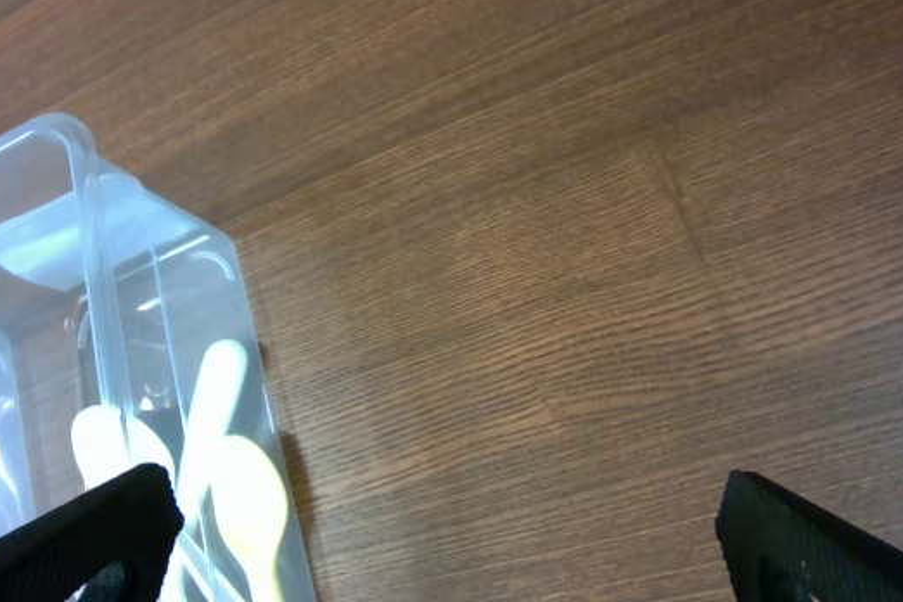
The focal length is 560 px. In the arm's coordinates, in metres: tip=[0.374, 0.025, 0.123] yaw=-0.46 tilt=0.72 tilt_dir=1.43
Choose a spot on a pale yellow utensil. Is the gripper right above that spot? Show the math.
Pale yellow utensil: pixel (246, 481)
Going straight down, the gripper lands at: (538, 459)
Offset right in the picture: about -0.125 m
Offset up in the picture: about -0.011 m
Picture right, in the arm's axes = (cos(yaw), sin(yaw)) = (cos(-0.46), sin(-0.46)) = (0.896, -0.444)
Picture up, in the arm's axes = (-sin(yaw), cos(yaw)) = (0.444, 0.896)
Move = offset right * picture right + offset up * picture up = -0.125 * (0.896, -0.444) + (-0.011) * (0.444, 0.896) = (-0.117, 0.046) m
Goal = tip + move = (0.374, 0.025) + (-0.117, 0.046) = (0.257, 0.071) m
Distance to move = sqrt((-0.117)^2 + 0.046^2) = 0.126 m
Lined up (within 0.02 m)? 0.126 >= 0.02, so no
